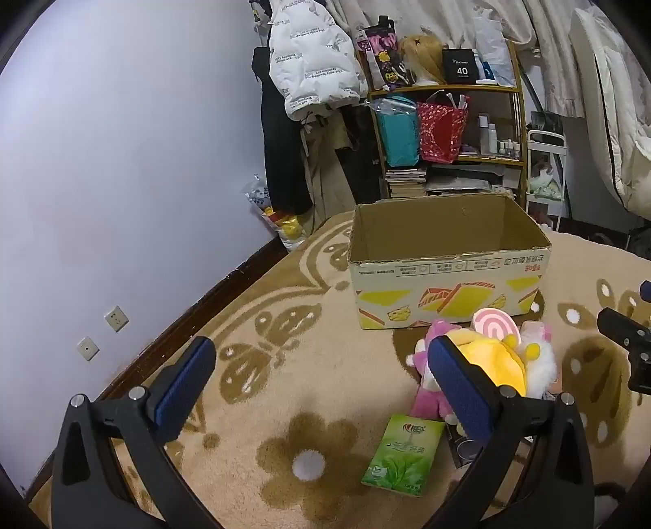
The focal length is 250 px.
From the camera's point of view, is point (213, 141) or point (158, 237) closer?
point (158, 237)

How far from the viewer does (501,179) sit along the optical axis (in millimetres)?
905

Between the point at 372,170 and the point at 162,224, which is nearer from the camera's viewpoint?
the point at 162,224

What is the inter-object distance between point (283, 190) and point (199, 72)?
776 millimetres

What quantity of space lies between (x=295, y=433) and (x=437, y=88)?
116.6cm

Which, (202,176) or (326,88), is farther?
(202,176)

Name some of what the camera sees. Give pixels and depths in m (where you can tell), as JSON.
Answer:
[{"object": "pink swirl-roll plush", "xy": [494, 326], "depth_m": 0.216}, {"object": "green tissue pack", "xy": [403, 460], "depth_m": 0.158}, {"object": "cluttered shelf", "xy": [444, 87], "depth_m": 0.741}, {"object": "white fluffy ball", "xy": [541, 366]}, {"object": "wall", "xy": [122, 163], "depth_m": 0.711}, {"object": "yellow plush", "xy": [494, 360], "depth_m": 0.158}]

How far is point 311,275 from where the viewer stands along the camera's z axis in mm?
468

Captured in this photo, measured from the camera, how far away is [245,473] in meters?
0.185

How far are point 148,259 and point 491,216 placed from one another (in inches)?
45.55

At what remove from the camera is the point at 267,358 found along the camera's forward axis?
1.069 feet

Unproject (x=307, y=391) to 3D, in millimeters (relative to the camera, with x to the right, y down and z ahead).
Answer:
(-17, 145, 265)

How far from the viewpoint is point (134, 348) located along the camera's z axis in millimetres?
853

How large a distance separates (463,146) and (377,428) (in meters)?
1.189

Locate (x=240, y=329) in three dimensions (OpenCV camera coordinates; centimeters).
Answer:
(-13.3, 10.4, 38.6)

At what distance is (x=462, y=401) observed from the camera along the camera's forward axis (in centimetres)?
7.0

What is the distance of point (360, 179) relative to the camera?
1217 mm

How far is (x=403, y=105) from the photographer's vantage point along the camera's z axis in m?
0.864
